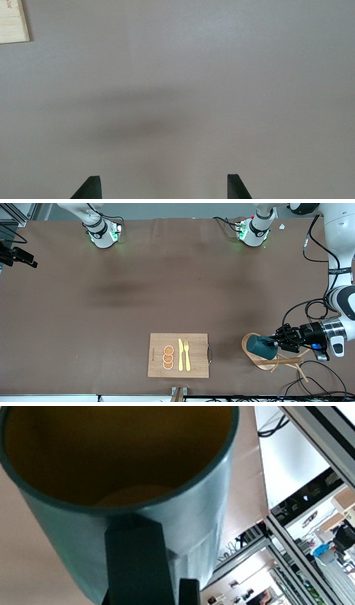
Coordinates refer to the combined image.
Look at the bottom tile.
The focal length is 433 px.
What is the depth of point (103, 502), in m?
0.214
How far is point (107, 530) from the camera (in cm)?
12.4
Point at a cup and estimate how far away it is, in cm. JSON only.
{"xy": [116, 441], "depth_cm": 19.2}
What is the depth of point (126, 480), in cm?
21.2
